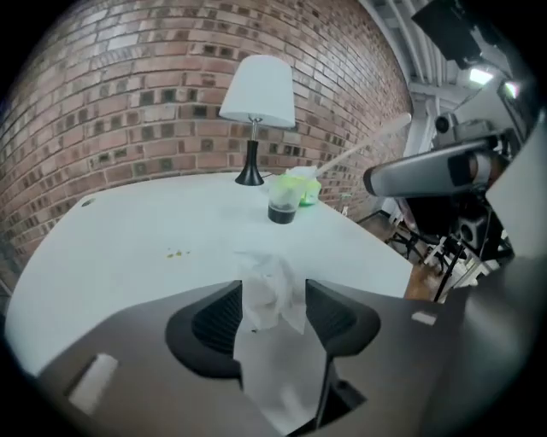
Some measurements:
I'm trying to figure out if the surface at [348, 225] or the surface at [361, 119] is closer to the camera. Which?
Options: the surface at [361, 119] | the surface at [348, 225]
the surface at [348, 225]
Could you tell me how far apart the surface at [220, 241] and the surface at [346, 205] really are?
Options: 3.688 m | 0.826 m | 2.239 m | 1.360 m
1.360 m
Range to the surface at [220, 241]?
Options: 0.177 m | 0.352 m | 0.697 m | 1.383 m
0.177 m
Is it the surface at [324, 189] or the surface at [326, 114] that's closer to the camera?
Options: the surface at [324, 189] | the surface at [326, 114]
the surface at [326, 114]
So how far away from us is the surface at [346, 205] in this picture?
Options: 1.234 m | 2.683 m
1.234 m
